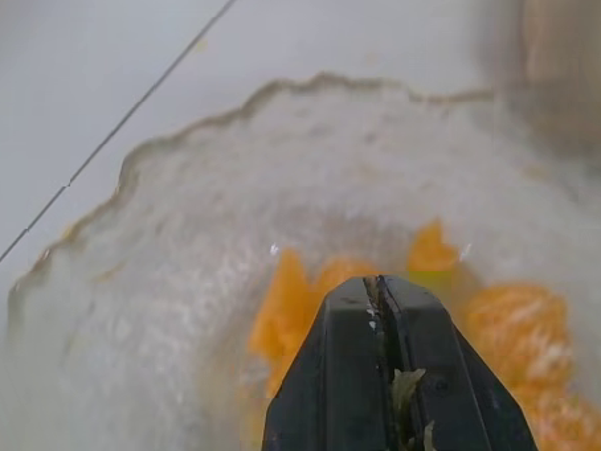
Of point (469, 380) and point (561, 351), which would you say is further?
point (561, 351)

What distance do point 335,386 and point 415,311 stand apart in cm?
2.0

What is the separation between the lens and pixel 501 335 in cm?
14.8

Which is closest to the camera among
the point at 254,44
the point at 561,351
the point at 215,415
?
the point at 561,351

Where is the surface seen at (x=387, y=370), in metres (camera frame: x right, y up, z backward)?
(0.012, -0.020, -0.069)

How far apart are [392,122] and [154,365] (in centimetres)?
12.4

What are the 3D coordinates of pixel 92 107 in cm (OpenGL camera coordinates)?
(-8.4, 4.7, -21.2)

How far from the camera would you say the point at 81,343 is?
7.16 inches

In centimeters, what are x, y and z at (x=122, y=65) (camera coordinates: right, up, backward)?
(-7.3, 6.6, -21.9)

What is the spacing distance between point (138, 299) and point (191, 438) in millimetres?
52

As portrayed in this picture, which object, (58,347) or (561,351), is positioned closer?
(561,351)

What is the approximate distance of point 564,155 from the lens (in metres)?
0.19

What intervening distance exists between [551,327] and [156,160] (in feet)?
0.49

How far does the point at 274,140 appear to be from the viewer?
200 mm

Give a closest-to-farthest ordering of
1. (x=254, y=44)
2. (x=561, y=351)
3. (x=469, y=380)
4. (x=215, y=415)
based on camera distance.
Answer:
(x=469, y=380) < (x=561, y=351) < (x=215, y=415) < (x=254, y=44)

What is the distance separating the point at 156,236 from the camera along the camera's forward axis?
19.1cm

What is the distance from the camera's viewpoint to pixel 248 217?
0.629 feet

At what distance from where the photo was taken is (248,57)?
0.21 m

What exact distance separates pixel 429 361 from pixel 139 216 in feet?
0.49

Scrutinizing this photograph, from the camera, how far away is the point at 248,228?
190 mm

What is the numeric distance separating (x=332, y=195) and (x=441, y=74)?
65 mm

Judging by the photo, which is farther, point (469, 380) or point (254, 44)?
point (254, 44)

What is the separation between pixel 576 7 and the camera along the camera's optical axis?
0.603 feet
